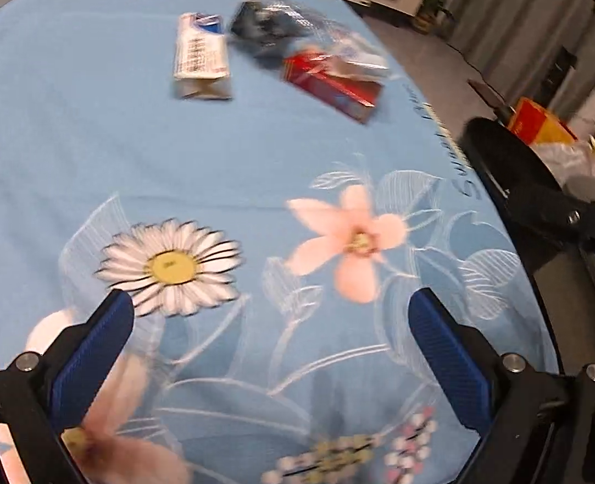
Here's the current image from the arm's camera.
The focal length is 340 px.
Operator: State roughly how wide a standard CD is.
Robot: A standard CD is about 12 centimetres across.
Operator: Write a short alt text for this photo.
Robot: A two-fingered gripper reaches over a blue flower-patterned tablecloth with a few small packages at the far end.
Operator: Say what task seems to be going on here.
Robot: The gripper seems to be open and moving over a table, perhaps to pick up one of the small packages on it.
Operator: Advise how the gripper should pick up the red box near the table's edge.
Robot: Grip it gently across its narrow sides so the box isn't crushed, taking care not to snag the clear plastic resting against it.
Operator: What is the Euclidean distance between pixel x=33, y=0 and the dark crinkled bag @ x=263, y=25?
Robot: 32.8 centimetres.
